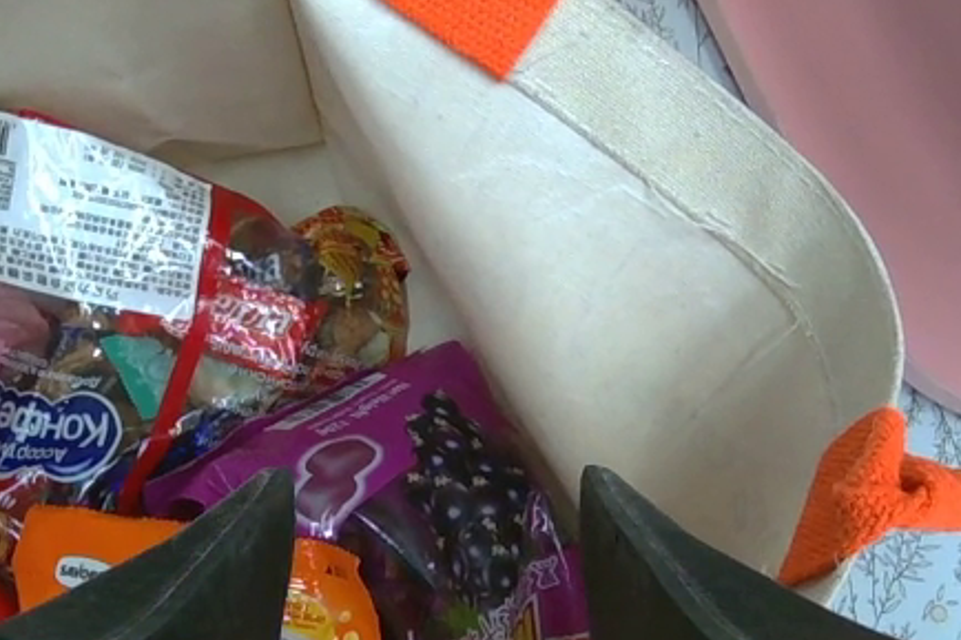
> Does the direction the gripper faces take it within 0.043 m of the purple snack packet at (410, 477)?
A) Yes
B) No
B) No
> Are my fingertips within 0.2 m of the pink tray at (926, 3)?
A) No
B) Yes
A) No
